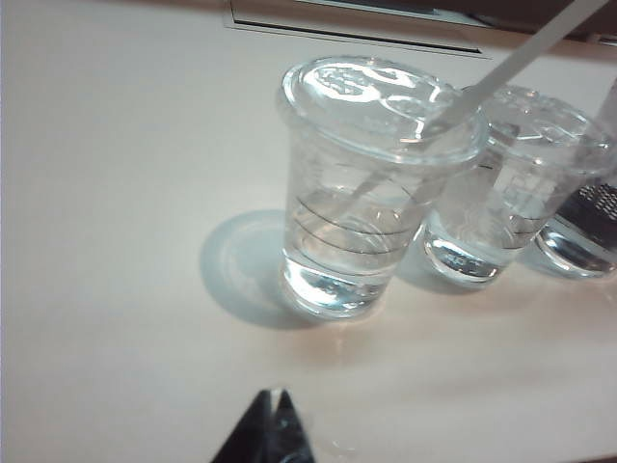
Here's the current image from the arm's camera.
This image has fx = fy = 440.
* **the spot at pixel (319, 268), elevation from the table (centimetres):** 4.2
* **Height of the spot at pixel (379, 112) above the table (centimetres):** 12.5
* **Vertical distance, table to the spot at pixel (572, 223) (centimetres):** 3.6
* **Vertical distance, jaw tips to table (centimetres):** 12.0
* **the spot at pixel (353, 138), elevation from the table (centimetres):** 12.3
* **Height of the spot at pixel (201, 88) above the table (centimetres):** 0.0
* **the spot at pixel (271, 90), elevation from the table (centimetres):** 0.0
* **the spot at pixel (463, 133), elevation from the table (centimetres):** 12.4
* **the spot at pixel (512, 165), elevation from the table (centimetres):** 10.0
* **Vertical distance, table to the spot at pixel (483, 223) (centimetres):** 5.6
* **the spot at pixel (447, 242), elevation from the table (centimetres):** 2.7
